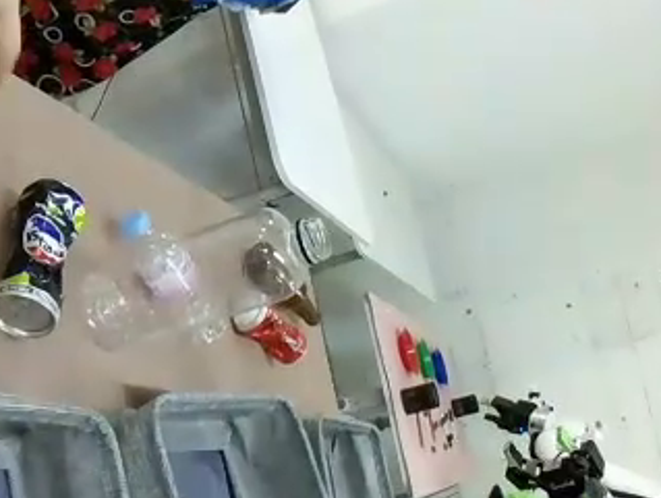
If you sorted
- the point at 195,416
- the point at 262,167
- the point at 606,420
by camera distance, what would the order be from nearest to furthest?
the point at 195,416 → the point at 262,167 → the point at 606,420

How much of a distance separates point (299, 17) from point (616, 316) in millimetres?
2233

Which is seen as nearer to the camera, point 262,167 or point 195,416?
point 195,416

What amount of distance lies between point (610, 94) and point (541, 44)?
52.2 centimetres

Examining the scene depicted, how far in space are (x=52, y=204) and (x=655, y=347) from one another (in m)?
3.240

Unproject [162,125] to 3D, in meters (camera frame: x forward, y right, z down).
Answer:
(2.237, -0.504, -0.383)

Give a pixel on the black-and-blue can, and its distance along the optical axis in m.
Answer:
[34,256], 0.547 m

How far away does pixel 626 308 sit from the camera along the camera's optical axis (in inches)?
132.19

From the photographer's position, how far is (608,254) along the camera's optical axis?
343.9 centimetres

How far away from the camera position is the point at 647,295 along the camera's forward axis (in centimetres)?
333.3

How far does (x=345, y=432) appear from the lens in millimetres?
1127

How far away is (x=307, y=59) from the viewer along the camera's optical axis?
1.843 meters

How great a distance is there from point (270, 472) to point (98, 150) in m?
0.401

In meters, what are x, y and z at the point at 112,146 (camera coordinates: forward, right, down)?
(0.803, -0.238, -0.117)

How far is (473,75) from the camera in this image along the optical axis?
2977mm

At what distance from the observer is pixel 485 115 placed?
10.546ft

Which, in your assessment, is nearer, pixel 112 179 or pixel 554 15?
pixel 112 179

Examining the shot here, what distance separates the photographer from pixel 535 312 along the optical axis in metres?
3.496
